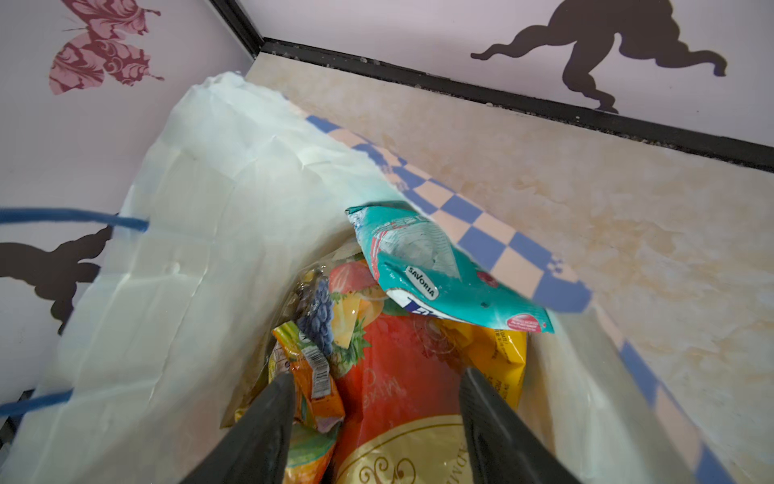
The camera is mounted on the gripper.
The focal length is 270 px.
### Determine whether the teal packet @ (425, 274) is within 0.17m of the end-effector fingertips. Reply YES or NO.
YES

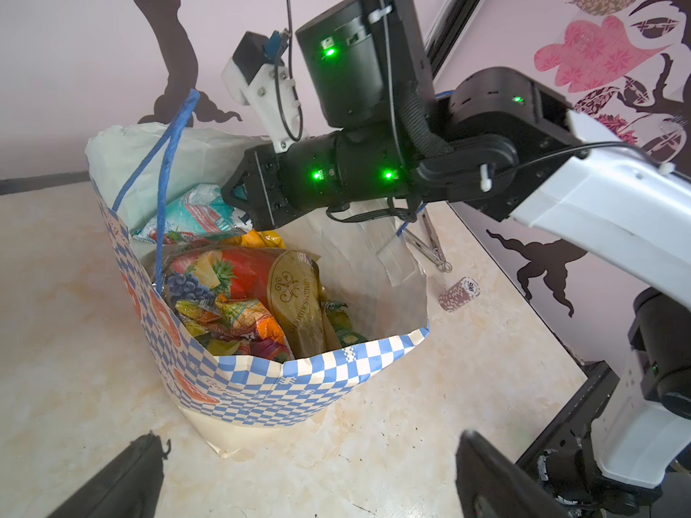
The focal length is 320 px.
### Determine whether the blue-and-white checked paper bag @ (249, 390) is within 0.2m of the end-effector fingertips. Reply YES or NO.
YES

